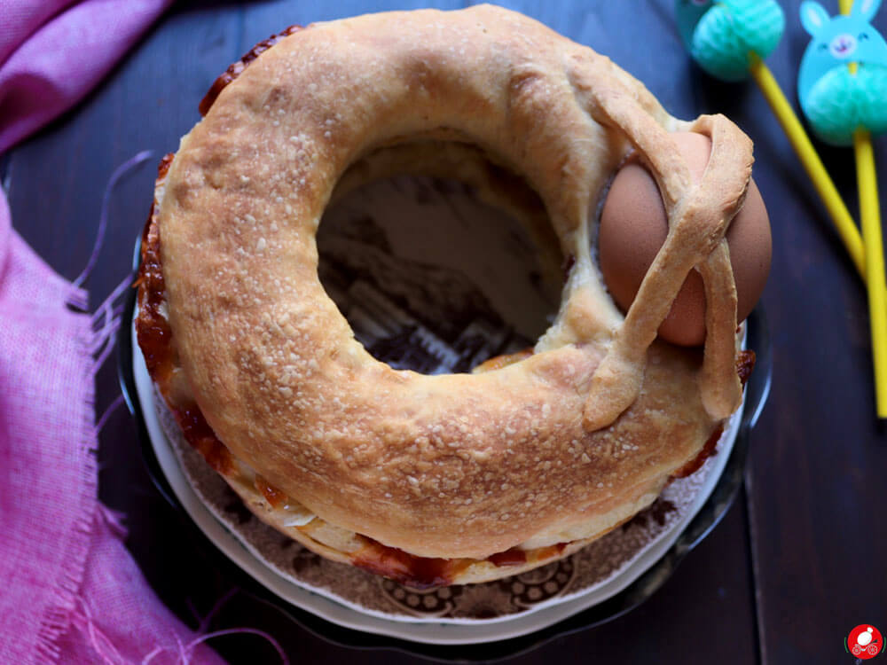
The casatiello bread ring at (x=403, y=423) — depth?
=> Around 36.3 centimetres.
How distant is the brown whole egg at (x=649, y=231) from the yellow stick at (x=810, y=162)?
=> Around 13.8 centimetres.
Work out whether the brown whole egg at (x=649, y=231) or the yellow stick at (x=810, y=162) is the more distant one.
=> The yellow stick.
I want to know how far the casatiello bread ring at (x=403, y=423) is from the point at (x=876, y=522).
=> Around 20.3 centimetres.
